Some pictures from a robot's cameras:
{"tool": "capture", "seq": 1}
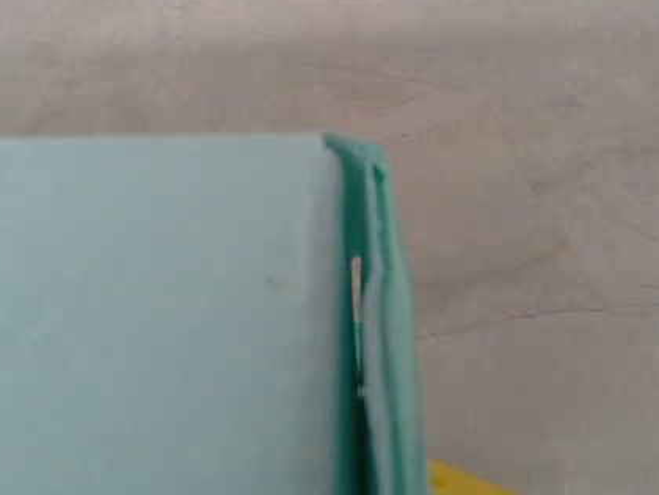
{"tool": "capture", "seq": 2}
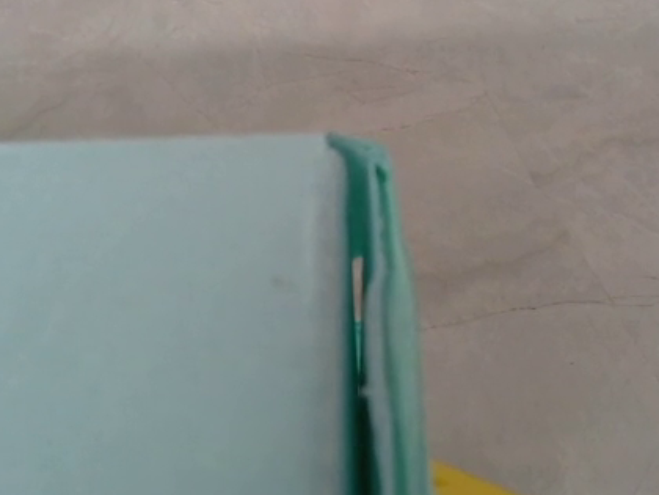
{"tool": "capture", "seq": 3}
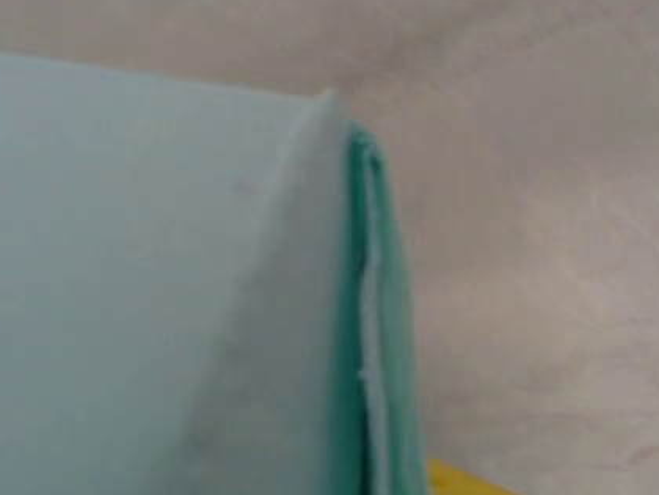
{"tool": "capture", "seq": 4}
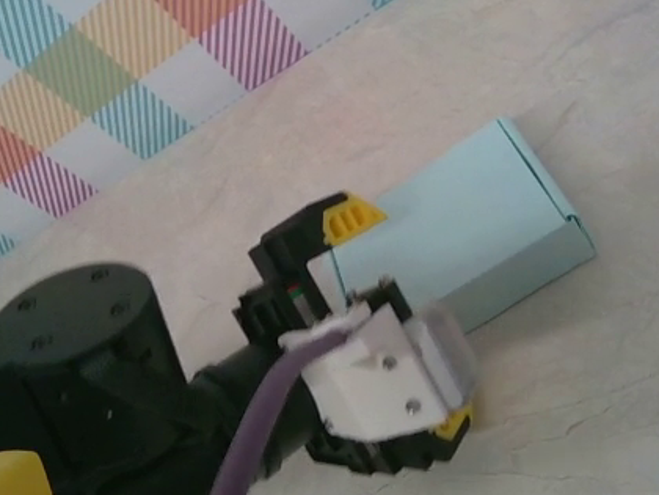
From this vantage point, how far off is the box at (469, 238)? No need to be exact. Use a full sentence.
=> Looking through the camera, the box at (469, 238) is about 369 mm away.
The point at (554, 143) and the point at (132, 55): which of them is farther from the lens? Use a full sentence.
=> For the point at (554, 143) versus the point at (132, 55), the deeper object is the point at (132, 55).
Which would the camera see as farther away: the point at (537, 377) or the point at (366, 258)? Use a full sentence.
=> Of the point at (537, 377) and the point at (366, 258), the one sitting further away is the point at (366, 258).
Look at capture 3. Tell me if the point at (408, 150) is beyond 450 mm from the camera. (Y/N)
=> N
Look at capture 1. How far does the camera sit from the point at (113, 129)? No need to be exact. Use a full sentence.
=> The distance from the camera to the point at (113, 129) is 262 mm.
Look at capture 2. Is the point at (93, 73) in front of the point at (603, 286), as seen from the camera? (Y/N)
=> N
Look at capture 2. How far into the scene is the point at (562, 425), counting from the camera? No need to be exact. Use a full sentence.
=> Seen from the camera, the point at (562, 425) lies at a depth of 172 mm.
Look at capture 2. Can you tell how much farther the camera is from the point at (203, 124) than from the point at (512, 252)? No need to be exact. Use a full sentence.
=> Relative to the point at (512, 252), the point at (203, 124) is further back by 51 mm.
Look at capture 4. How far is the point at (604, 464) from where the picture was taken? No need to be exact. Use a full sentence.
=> The distance from the camera to the point at (604, 464) is 304 mm.
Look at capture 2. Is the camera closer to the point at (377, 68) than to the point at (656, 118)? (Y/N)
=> N
